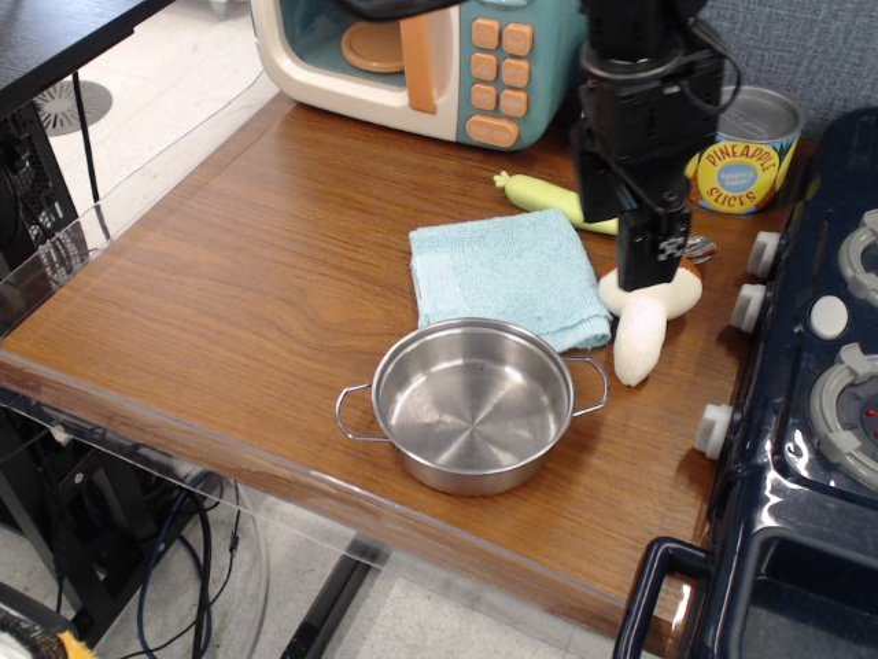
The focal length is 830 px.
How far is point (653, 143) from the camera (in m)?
0.354
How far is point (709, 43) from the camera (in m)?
0.331
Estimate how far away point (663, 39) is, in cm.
32.5
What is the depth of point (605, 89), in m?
0.345
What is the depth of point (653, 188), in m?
0.341
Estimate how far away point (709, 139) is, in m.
0.359
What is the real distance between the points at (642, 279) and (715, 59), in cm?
10.1
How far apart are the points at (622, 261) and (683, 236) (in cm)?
3.6
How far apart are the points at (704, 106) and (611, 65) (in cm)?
4.9
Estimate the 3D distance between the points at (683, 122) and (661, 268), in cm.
6.7
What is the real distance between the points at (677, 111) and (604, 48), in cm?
4.2
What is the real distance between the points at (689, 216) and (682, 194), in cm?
1.9
